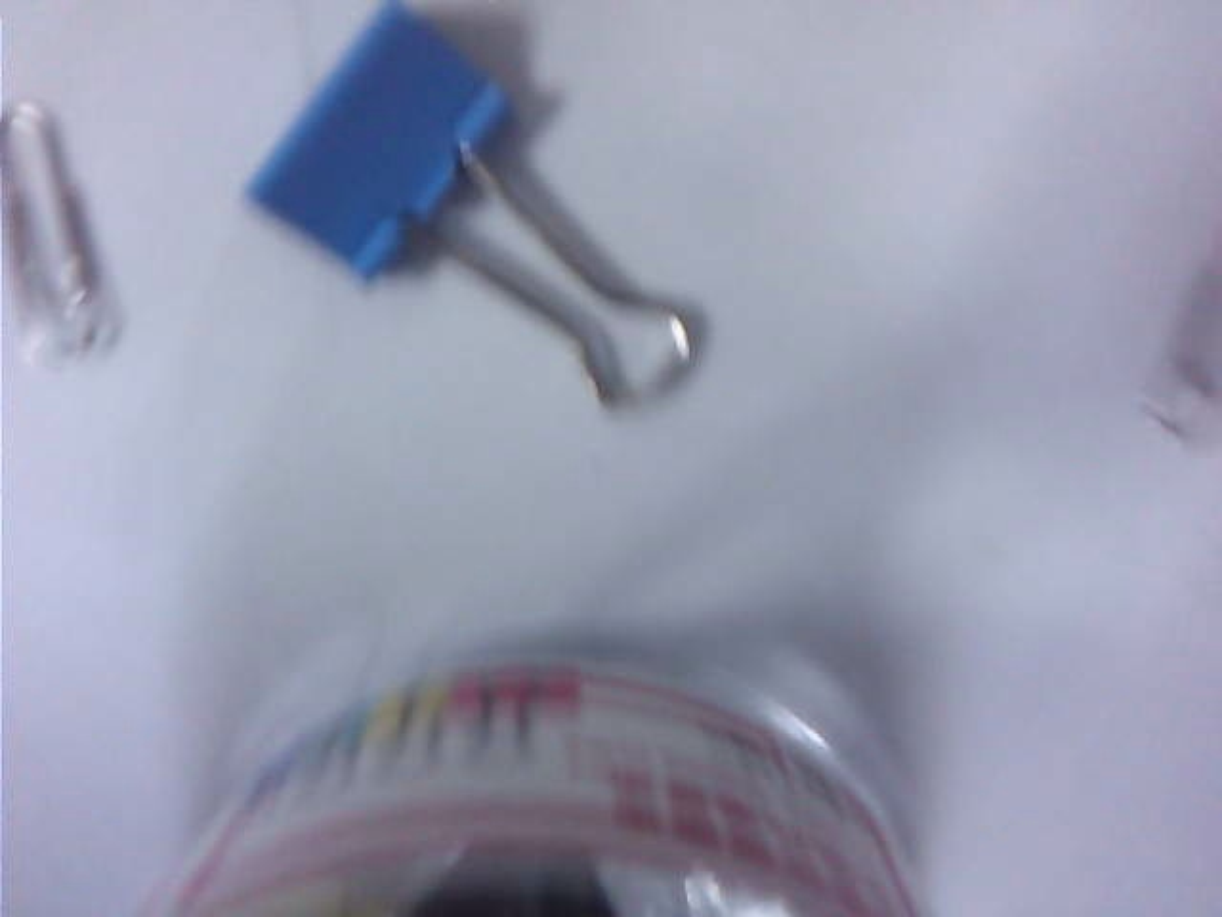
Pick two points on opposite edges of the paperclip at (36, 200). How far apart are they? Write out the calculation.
Real size ≈ 2.8 cm
Opposite edges: (10, 102), (77, 355)
Size in the image = √((77 - 10)² + (355 - 102)²) = 262 px
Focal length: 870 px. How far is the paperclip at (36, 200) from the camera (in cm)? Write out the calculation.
Depth = focal length × real size / size in the image = 870 × 2.8 / 262 = 9.3 cm
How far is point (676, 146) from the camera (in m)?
0.097
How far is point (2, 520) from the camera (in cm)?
10.7
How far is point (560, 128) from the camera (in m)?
0.096
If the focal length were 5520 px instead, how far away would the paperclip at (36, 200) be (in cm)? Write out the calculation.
Depth = focal length × real size / size in the image = 5520 × 2.8 / 262 = 59.0 cm
